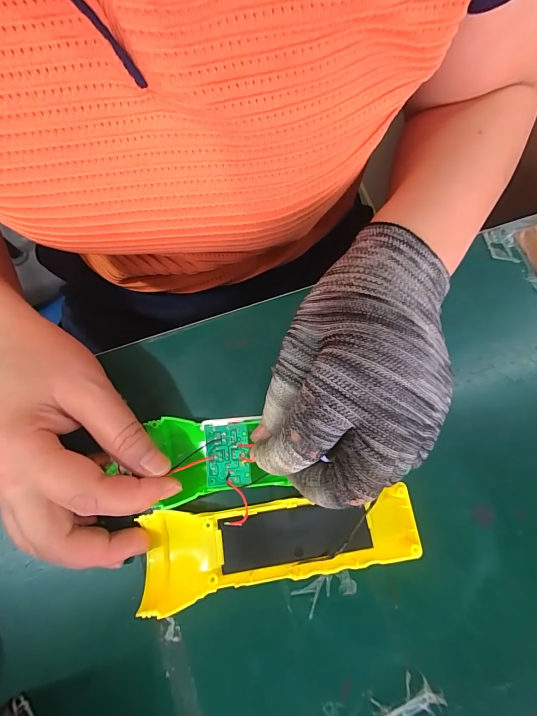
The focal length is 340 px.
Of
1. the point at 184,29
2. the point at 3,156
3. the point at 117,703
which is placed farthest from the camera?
the point at 117,703

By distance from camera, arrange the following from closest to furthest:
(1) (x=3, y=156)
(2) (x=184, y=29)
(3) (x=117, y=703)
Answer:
1. (2) (x=184, y=29)
2. (1) (x=3, y=156)
3. (3) (x=117, y=703)

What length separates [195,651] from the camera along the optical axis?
20.1cm

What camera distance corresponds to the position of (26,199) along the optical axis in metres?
0.185

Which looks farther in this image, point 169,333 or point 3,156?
point 169,333

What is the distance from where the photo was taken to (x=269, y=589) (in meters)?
0.211

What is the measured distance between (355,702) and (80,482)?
0.641ft

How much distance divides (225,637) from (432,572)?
13.1 centimetres

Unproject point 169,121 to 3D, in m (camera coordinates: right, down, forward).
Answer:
(-0.049, -0.117, 0.169)

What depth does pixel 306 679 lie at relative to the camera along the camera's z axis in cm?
19.6

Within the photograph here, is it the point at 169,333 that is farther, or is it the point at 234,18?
the point at 169,333

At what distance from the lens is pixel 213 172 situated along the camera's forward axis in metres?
0.185

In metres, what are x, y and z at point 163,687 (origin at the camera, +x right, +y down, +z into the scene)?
(-0.060, 0.189, 0.196)

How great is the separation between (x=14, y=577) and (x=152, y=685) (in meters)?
0.107

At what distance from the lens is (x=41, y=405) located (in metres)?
0.173

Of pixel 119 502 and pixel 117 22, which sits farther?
pixel 119 502

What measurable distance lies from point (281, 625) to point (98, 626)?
11.1 centimetres

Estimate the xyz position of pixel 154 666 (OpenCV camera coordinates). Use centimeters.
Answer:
(-6.6, 17.9, 20.0)

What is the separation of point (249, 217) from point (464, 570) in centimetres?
25.2

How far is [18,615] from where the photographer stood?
209 millimetres

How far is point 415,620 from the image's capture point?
20.4 centimetres

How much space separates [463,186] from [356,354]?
162 mm

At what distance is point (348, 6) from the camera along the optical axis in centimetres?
13.7
